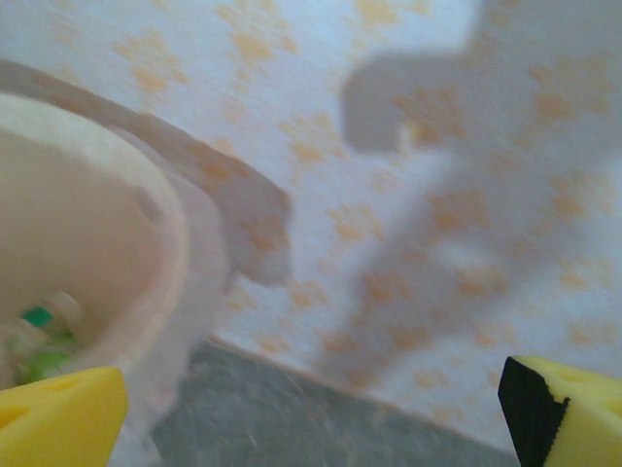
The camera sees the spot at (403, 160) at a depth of 31.7 centimetres.
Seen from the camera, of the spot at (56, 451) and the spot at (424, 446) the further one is the spot at (424, 446).
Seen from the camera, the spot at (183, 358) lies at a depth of 21.3 centimetres.
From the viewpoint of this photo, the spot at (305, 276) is 43.3 centimetres away.
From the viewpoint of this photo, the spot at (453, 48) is 25.7 centimetres away.
